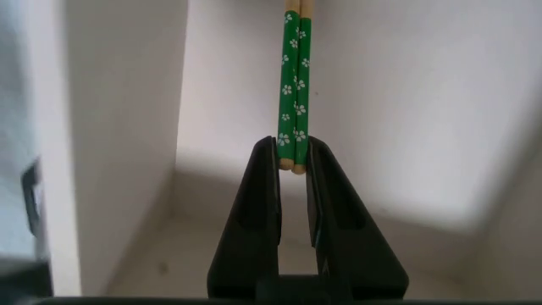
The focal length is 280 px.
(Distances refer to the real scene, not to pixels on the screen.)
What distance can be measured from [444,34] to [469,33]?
0.020 metres

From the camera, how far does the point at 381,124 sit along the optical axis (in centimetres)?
24.6

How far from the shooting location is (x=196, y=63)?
0.821ft

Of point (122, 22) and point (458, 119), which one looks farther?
point (458, 119)

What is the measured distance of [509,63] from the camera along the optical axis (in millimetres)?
229

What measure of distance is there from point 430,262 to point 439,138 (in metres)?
0.133

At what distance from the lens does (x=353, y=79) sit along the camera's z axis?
0.238 meters

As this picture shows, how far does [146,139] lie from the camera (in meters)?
0.223

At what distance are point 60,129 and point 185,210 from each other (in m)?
0.169

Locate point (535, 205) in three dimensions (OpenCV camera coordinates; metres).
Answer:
(0.220, 0.044, 0.227)

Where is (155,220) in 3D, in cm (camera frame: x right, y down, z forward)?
(-10.8, 6.6, 26.3)

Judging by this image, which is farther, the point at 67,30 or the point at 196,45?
the point at 196,45

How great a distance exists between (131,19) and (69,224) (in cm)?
12.8

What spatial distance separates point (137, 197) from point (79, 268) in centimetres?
6.6

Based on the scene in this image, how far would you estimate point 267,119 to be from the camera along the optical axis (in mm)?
256

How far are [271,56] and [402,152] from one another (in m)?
0.146

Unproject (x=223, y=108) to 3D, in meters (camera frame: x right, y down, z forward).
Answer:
(-0.043, -0.040, 0.260)

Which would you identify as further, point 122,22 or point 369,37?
point 369,37

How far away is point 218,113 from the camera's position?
0.262 metres

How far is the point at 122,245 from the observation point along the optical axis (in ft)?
0.707

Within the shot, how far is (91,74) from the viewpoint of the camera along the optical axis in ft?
0.491
